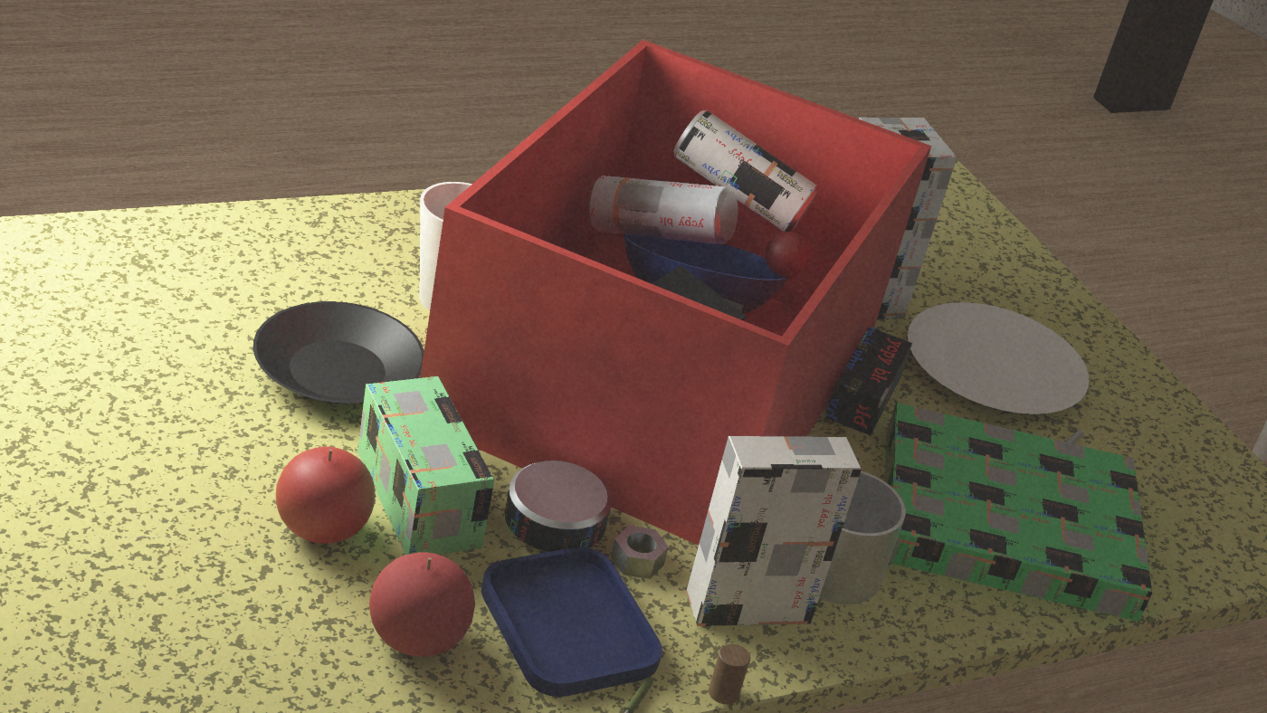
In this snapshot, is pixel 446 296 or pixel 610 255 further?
pixel 610 255

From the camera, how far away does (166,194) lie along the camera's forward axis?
3.07 m

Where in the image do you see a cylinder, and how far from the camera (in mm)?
(728, 674), 1379 mm

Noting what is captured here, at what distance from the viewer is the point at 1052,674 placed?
251.6 centimetres

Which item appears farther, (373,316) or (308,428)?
(373,316)

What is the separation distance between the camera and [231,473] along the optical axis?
1507mm

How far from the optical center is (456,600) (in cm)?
134.8

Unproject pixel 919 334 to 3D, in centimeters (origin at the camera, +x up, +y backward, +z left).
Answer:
(2.2, -184.1, -28.5)

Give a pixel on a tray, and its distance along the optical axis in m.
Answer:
[570,622], 1.435 m

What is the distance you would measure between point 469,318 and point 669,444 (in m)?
0.20

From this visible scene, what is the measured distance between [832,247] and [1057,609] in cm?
43.8

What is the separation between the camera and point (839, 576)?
1497mm

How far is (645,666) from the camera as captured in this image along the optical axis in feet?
4.58

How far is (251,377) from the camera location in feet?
5.29

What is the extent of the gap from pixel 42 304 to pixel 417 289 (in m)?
0.34

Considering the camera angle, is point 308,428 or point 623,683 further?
point 308,428

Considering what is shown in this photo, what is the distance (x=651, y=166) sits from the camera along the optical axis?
1.85m

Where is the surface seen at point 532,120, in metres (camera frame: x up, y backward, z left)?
(0.448, -3.508, 0.192)

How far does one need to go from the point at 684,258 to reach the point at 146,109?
1764mm
